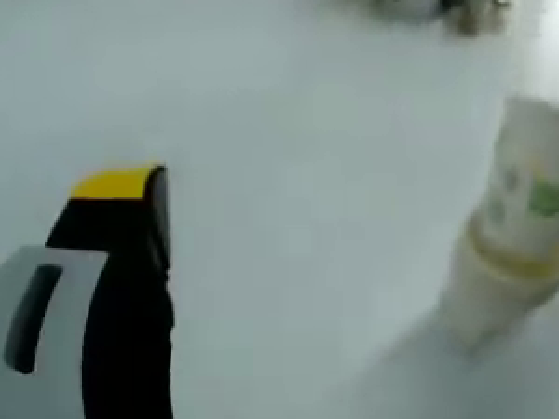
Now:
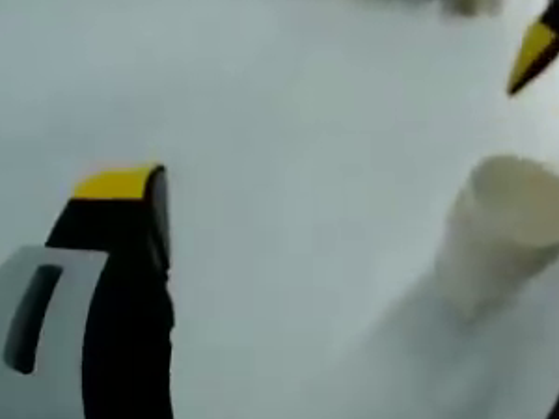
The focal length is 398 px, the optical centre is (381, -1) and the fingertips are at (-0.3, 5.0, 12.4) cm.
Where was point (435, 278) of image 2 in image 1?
[439, 310]
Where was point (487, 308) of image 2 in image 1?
[491, 336]
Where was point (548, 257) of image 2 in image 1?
[551, 283]
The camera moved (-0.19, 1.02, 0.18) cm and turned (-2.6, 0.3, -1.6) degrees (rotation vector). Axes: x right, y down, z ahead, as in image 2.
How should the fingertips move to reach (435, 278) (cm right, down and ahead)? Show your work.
Match in image 1: (439, 310)
Lens distortion: too large to triangulate
Depth ~ 24.4 cm
Right of the camera ~ 4.0 cm
Down from the camera ~ 21.0 cm
Offset = (right, down, depth) - fingertips = (4.0, 21.0, 24.4) - (-0.3, 5.0, 12.4) = (4.3, 16.0, 12.0) cm
Would closing now pinch that exact spot? no
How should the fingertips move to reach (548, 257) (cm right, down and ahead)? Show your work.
Match in image 1: (551, 283)
Lens distortion: too large to triangulate
Depth ~ 17.3 cm
Right of the camera ~ 9.3 cm
Down from the camera ~ 14.4 cm
Offset = (right, down, depth) - fingertips = (9.3, 14.4, 17.3) - (-0.3, 5.0, 12.4) = (9.6, 9.4, 4.9) cm
Would closing now pinch that exact spot? no
